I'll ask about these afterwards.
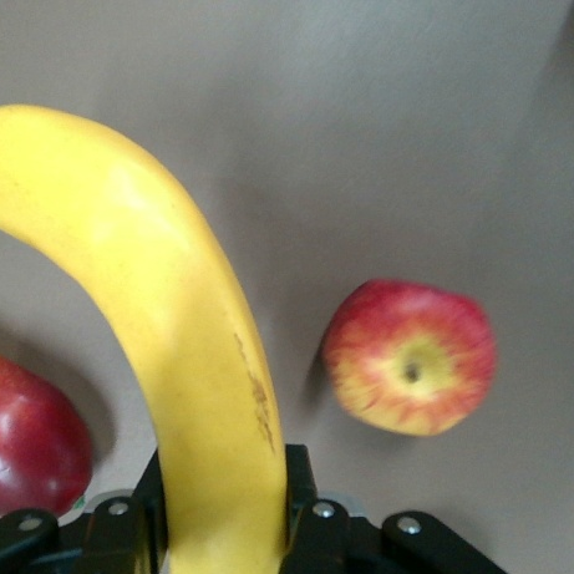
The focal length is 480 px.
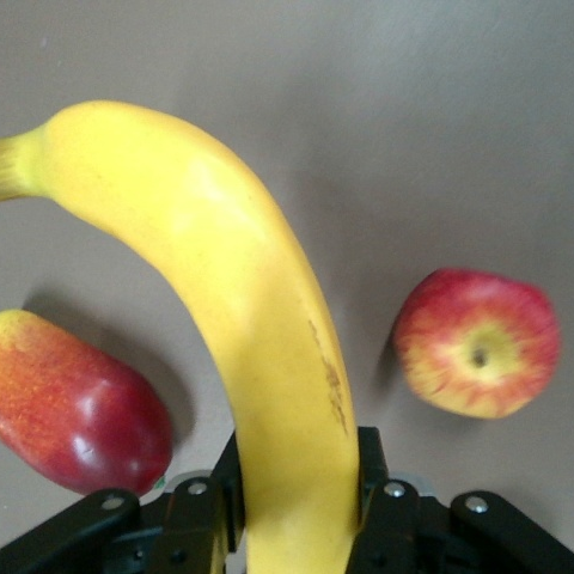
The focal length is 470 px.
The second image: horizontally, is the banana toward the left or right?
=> left
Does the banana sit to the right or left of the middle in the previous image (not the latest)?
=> left
